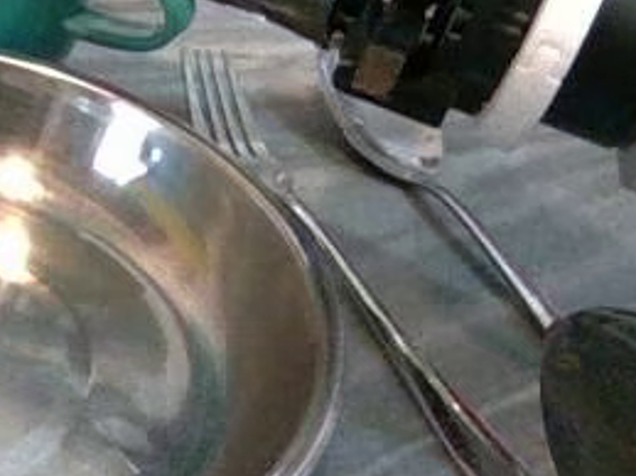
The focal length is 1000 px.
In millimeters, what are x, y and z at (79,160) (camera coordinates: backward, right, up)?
(-234, -57, 19)

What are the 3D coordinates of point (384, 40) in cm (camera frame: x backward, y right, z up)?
(-20.5, 1.3, 3.9)

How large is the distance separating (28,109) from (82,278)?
4.5 centimetres

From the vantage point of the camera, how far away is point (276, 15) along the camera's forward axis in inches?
8.32

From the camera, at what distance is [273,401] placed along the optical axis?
0.197m

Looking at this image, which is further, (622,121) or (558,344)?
(622,121)

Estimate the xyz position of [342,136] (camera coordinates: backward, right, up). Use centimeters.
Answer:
(-33.5, 0.7, 3.3)

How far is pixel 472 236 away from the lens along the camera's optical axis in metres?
0.311

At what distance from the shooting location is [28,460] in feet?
0.602

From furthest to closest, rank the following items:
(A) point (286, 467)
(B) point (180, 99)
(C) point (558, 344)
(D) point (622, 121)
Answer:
(B) point (180, 99)
(D) point (622, 121)
(A) point (286, 467)
(C) point (558, 344)

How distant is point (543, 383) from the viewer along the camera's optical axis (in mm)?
109

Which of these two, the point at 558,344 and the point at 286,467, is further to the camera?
the point at 286,467

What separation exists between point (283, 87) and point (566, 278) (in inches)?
4.41

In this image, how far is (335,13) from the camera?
0.206m

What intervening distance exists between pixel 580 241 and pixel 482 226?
3.8 cm

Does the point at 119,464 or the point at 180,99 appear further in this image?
the point at 180,99

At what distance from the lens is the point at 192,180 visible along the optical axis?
23.2 cm

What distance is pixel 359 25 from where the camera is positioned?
8.13 inches

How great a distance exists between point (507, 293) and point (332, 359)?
10.7cm

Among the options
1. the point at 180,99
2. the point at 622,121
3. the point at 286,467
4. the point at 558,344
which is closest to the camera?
the point at 558,344

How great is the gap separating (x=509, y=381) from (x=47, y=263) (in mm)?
117

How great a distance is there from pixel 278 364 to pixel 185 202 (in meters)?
0.049

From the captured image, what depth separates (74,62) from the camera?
0.307m
